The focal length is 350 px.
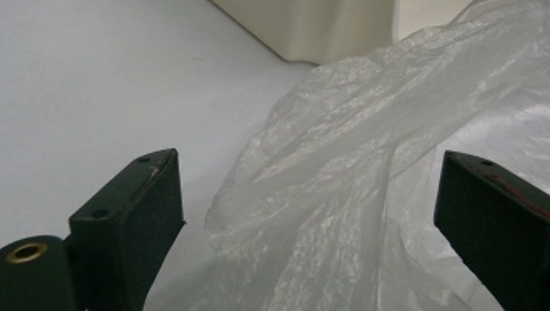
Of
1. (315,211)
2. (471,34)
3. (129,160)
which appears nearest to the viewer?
(315,211)

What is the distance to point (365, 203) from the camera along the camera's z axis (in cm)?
12.0

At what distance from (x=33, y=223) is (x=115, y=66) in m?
0.09

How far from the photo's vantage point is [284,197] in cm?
12.0

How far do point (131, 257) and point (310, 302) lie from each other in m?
0.05

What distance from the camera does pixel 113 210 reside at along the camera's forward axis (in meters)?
0.06

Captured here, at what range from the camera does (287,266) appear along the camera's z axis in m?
0.10

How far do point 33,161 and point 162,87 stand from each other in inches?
2.49

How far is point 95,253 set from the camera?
62mm

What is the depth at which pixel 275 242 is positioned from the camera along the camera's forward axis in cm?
10.5

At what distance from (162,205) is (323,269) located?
0.05 meters

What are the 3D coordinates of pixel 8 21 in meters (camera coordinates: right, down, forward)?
(-0.147, -0.074, 0.191)

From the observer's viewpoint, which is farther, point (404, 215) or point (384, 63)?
point (384, 63)

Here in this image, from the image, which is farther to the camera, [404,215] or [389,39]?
[389,39]

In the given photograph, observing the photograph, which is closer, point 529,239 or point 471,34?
point 529,239

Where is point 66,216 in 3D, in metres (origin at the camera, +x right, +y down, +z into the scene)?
(-0.073, 0.022, 0.123)

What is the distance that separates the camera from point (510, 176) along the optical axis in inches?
3.12

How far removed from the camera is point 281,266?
9.9 centimetres

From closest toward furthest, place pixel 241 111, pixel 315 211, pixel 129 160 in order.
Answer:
1. pixel 315 211
2. pixel 129 160
3. pixel 241 111

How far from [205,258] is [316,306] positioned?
3.7 cm

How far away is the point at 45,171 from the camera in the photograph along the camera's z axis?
0.438 feet

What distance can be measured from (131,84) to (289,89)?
3.06 inches

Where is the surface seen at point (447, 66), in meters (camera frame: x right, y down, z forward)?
(0.098, -0.050, 0.198)
